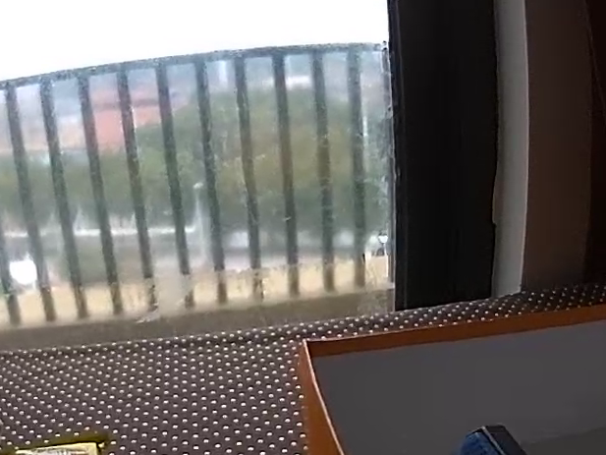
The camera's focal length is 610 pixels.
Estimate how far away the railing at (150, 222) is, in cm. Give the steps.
Real size ≈ 34.6 cm
Edge pixels: (133, 62), (160, 311)
Size in pixels = sqrt((160 - 133)^2 + (311 - 62)^2) = 250 px
Depth = focal length * real size / size in pixels = 610 * 34.6 / 250 = 84.4 cm
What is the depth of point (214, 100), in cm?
76.9
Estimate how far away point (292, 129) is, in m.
0.789
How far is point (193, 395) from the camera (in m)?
0.534
